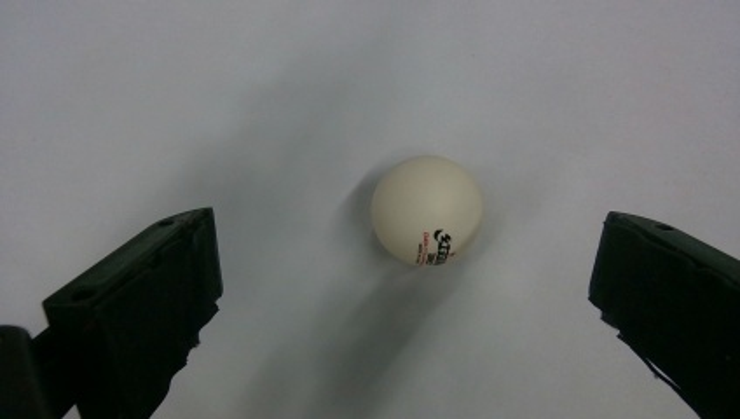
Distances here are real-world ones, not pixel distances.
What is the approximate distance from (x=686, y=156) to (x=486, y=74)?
0.093 m

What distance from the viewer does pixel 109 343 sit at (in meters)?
0.058

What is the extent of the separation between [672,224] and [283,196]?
16.4cm

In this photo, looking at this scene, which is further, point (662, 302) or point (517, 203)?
point (517, 203)

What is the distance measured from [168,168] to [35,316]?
7.9 centimetres

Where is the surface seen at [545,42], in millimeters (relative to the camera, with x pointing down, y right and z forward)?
(-75, 79, 170)

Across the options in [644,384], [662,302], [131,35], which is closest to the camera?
[662,302]

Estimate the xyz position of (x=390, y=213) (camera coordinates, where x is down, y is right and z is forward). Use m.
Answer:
(0.001, 0.007, 0.127)

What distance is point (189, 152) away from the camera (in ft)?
0.535

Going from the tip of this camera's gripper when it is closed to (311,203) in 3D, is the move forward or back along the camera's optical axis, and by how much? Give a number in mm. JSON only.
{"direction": "forward", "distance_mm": 46}

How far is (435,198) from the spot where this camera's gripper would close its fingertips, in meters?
0.018

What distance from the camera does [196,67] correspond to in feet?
0.553

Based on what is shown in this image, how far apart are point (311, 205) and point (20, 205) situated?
0.124 metres

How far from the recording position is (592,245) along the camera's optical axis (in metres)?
0.157

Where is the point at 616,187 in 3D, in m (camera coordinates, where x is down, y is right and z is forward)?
(-0.009, 0.105, 0.160)

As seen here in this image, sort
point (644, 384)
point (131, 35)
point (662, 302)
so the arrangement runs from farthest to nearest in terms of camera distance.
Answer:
point (131, 35), point (644, 384), point (662, 302)

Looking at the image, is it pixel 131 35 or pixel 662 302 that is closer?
pixel 662 302

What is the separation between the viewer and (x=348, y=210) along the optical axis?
159 mm

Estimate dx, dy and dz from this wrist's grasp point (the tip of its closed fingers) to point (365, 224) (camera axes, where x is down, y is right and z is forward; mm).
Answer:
(-1, -11, 45)

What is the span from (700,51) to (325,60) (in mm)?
168

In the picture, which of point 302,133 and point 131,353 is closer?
point 131,353

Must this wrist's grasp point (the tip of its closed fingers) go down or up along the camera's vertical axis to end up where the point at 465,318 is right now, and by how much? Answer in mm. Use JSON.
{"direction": "down", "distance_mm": 36}

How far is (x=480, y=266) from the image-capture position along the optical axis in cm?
15.6

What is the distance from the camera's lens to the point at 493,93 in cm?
16.6

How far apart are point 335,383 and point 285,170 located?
89mm

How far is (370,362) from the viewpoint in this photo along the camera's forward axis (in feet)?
0.493

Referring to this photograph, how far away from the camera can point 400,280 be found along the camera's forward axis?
155mm
